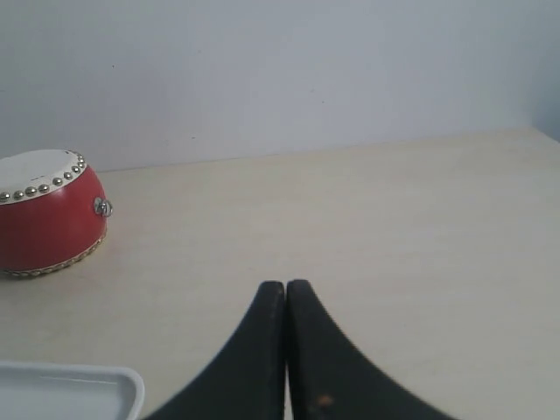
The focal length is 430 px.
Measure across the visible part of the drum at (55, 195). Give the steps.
Actual size: about 13.9 cm
Opposite edges: (55, 269), (56, 150)
Size in pixels = sqrt((56 - 55)^2 + (269 - 150)^2) = 119 px
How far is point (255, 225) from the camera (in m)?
0.502
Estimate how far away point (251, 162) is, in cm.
65.6
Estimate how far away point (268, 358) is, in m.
0.079
